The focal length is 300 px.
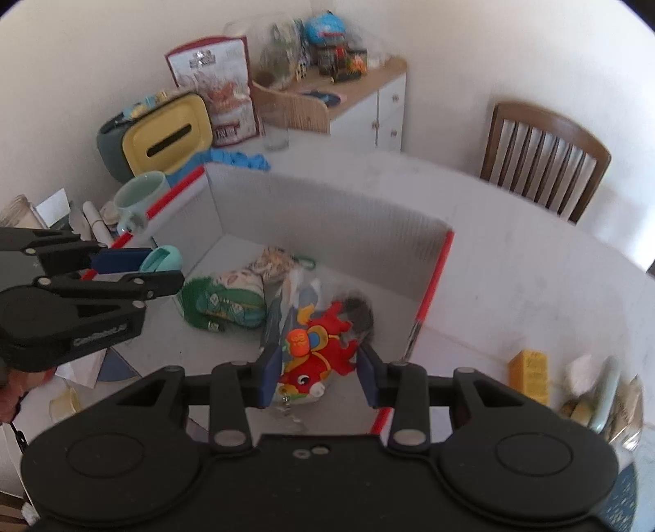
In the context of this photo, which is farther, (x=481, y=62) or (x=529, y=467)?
(x=481, y=62)

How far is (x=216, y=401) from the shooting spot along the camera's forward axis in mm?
70

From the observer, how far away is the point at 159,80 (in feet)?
1.672

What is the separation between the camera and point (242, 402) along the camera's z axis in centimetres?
7.1

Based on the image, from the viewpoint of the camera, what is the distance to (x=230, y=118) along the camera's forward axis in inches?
20.38

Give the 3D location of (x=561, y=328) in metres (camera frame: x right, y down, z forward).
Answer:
(0.285, 0.059, 0.275)

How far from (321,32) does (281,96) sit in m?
0.489

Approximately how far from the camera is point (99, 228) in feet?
1.329

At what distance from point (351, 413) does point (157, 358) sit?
0.209m

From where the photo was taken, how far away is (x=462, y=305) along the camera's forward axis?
0.309 meters

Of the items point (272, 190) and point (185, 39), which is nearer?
point (272, 190)

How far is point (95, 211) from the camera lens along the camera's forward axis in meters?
0.442

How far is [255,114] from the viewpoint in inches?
21.15

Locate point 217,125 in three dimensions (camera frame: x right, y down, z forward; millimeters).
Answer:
(-202, -303, 522)

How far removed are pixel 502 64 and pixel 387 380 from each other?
3.596 ft

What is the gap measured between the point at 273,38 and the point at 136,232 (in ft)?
2.291

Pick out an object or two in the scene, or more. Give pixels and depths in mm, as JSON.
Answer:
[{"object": "red toy", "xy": [317, 356], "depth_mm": 137}]

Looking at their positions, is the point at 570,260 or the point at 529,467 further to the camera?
the point at 570,260
